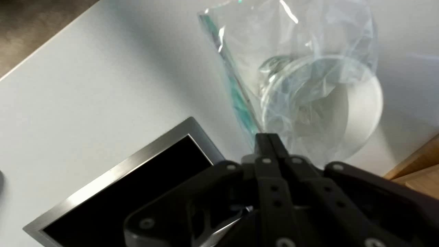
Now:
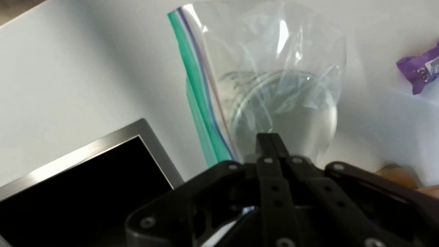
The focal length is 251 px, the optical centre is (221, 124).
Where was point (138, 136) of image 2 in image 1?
[187, 135]
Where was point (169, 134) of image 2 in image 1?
[217, 129]
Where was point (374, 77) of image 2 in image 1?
[422, 40]
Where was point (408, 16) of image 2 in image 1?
out of view
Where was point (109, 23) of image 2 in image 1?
[148, 25]
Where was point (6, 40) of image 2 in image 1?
[50, 58]
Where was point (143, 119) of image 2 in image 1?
[191, 117]
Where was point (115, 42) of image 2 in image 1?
[156, 43]
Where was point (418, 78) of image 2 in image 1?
out of view
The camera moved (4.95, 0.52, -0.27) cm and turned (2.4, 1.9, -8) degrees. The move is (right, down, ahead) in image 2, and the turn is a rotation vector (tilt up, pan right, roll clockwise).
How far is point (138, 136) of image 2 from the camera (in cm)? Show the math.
Match in image 1: (187, 135)
Lens distortion: small
Without the rotation = (187, 135) rotated by (-2.4, -1.9, 8) degrees = (176, 140)
Shift in x = 176 - 138 = 38 px
Pixels from centre = 176 - 221 = -45 px
Depth = (focal length · move right - pixels from centre · move ahead) / shift = (251 · 4.95 - (-45) · (-0.27)) / 38 = (1242.45 - 12.15) / 38 = 1230.3 / 38 = 32.4 cm
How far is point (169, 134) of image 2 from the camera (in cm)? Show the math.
Match in image 1: (217, 129)
Lens distortion: small
Without the rotation = (217, 129) rotated by (-2.4, -1.9, 8) degrees = (207, 138)
Shift in x = 207 - 169 = 38 px
Pixels from centre = 207 - 221 = -14 px
Depth = (focal length · move right - pixels from centre · move ahead) / shift = (251 · 4.95 - (-14) · (-0.27)) / 38 = (1242.45 - 3.78) / 38 = 1238.67 / 38 = 32.6 cm
